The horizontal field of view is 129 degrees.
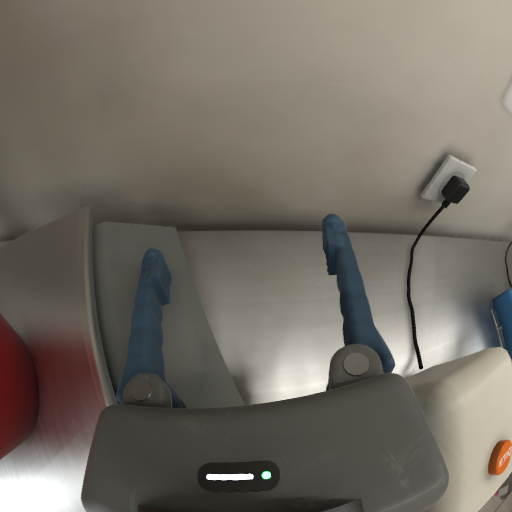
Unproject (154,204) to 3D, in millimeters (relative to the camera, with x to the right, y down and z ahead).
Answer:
(-133, -68, 274)

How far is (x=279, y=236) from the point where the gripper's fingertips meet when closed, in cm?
15.5

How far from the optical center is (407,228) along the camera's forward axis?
369mm

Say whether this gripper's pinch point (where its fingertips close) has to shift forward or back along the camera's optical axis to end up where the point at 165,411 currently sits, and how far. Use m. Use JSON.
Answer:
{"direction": "back", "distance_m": 0.125}

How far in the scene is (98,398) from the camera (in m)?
0.10

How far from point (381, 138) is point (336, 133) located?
5.9cm

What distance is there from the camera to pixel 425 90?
150mm

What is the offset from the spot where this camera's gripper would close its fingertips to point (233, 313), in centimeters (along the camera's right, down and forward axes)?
(-1.5, 7.3, 8.0)

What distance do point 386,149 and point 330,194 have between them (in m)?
0.10

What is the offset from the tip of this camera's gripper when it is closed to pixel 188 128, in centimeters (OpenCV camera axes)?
(-5.6, -11.8, 1.6)

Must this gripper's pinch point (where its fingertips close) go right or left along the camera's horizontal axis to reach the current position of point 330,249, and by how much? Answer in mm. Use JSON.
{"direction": "right", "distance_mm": 57}

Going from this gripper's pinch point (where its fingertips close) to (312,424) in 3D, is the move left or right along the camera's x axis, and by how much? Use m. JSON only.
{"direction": "right", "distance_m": 0.024}

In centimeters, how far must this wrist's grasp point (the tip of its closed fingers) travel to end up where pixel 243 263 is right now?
11.8

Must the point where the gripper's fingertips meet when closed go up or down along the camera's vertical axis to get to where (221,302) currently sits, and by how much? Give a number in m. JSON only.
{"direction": "down", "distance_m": 0.061}

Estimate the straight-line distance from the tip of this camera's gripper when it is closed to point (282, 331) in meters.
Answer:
0.13

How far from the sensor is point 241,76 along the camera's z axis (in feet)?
0.51

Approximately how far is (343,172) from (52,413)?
1.223 ft

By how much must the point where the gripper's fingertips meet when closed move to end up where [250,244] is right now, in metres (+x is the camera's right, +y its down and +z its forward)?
(0.003, -0.009, 0.134)

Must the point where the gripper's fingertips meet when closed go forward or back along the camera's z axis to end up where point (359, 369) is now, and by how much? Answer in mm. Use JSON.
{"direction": "back", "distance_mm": 115}

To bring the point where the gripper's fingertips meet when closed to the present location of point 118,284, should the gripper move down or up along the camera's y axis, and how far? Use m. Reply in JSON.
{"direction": "down", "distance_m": 0.032}
